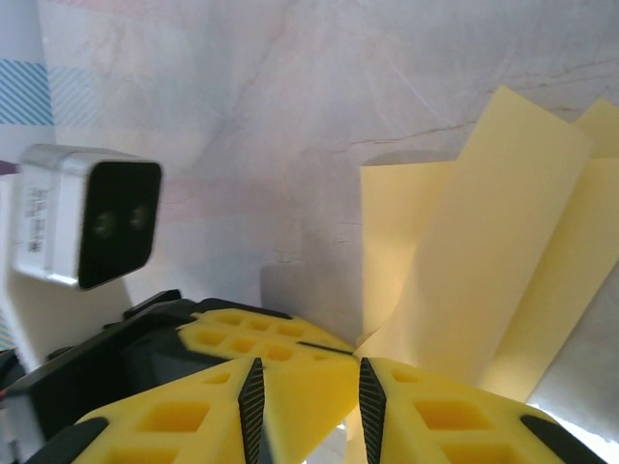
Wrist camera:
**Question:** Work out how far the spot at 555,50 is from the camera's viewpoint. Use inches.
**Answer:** roughly 3.2 inches

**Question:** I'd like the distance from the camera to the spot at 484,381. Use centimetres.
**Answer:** roughly 10.4 centimetres

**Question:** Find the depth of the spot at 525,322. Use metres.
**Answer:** roughly 0.094 metres

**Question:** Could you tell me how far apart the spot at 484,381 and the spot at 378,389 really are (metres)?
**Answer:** roughly 0.049 metres

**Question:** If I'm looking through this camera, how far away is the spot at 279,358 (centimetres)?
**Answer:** roughly 12.9 centimetres

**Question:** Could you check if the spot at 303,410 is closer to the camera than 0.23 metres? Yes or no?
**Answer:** yes

